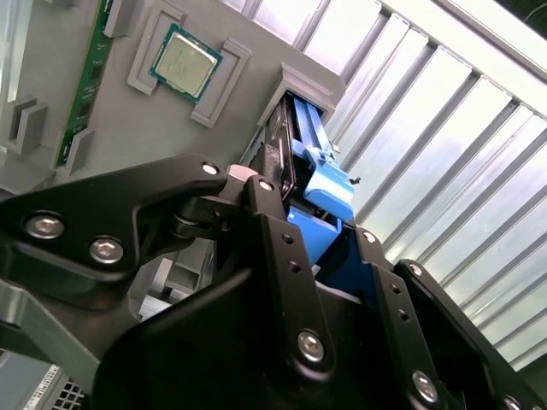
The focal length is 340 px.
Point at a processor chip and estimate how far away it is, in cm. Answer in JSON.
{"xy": [185, 66], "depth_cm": 22.1}
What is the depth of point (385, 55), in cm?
23.5
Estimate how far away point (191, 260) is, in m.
0.312
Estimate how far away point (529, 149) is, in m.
0.265
